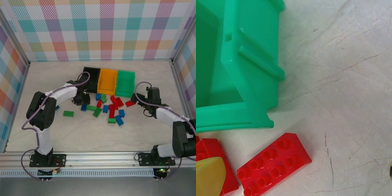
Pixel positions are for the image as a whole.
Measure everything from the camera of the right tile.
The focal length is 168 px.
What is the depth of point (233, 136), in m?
0.192
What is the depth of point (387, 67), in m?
0.143
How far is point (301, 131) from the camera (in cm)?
16.1
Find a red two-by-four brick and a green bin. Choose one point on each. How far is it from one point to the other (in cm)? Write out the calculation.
Red two-by-four brick: pixel (273, 165), depth ~ 14.4 cm
Green bin: pixel (251, 64), depth ~ 13.4 cm
Gap in the image plane ~ 8.7 cm
Depth gap = 14.4 - 13.4 = 1.0 cm
Total distance = sqrt(gap in the image plane**2 + depth gap**2) = sqrt(8.7**2 + 1.0**2) = 8.8 cm
